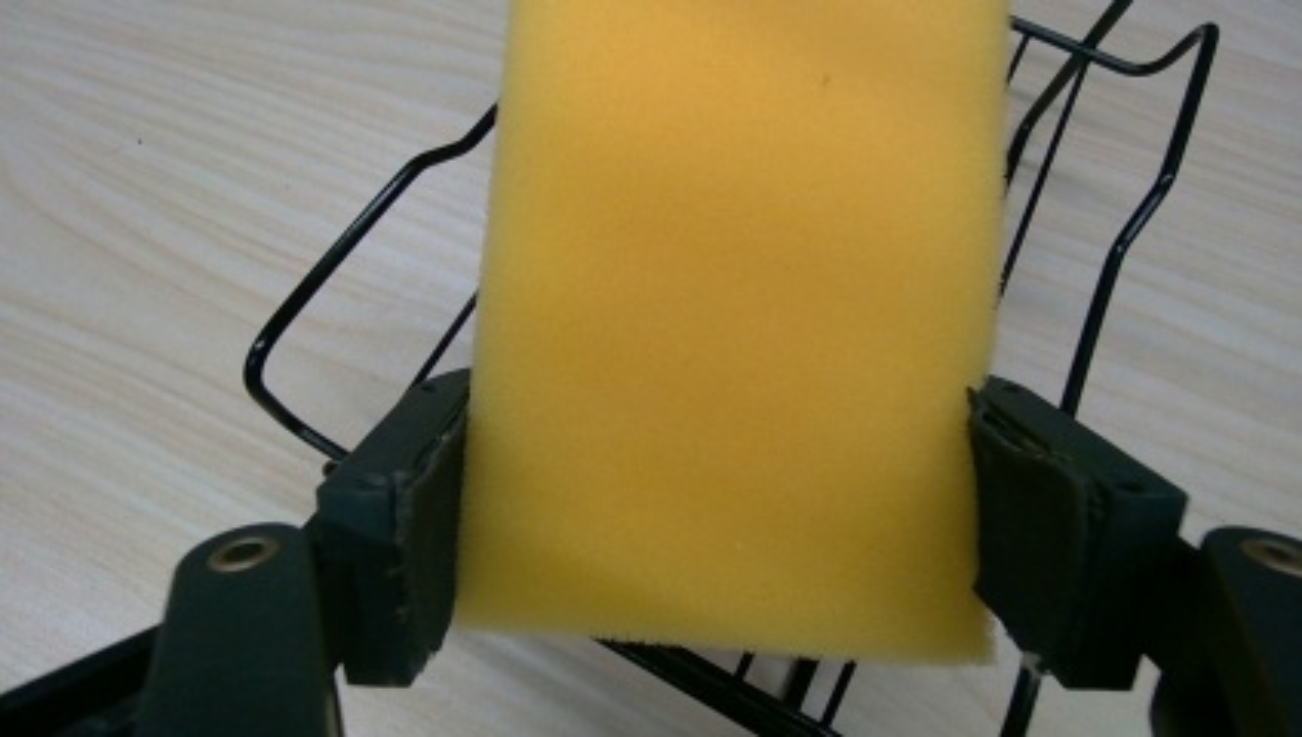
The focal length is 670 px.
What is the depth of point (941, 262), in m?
0.088
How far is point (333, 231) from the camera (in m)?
0.205
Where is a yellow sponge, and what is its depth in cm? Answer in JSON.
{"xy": [738, 293], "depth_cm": 8.7}
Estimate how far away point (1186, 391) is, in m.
0.184
